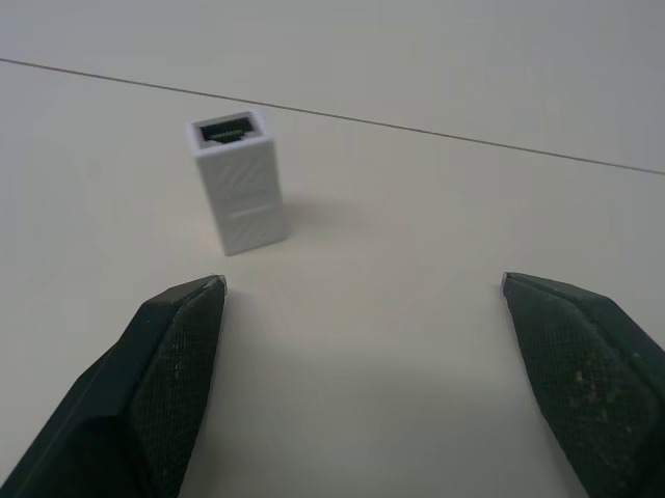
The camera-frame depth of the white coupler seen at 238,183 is 9.5 centimetres.
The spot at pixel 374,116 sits 15.1 centimetres from the camera.
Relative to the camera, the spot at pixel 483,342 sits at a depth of 9.7 centimetres.
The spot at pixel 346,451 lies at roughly 8.2 centimetres from the camera.
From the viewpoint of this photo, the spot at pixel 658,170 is 13.7 centimetres away.
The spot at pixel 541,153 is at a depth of 14.2 centimetres.
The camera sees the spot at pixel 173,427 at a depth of 6.8 centimetres.
